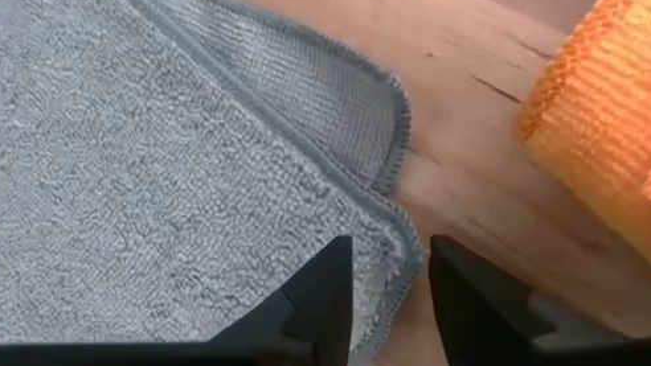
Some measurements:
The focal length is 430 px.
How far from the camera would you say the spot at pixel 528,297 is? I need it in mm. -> 68
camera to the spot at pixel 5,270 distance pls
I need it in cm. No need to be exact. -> 18
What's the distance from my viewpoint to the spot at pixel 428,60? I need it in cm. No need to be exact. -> 12
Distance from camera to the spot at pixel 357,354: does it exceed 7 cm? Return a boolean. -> true
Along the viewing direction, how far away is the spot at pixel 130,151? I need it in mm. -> 157
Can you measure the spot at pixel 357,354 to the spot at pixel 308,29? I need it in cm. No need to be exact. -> 10
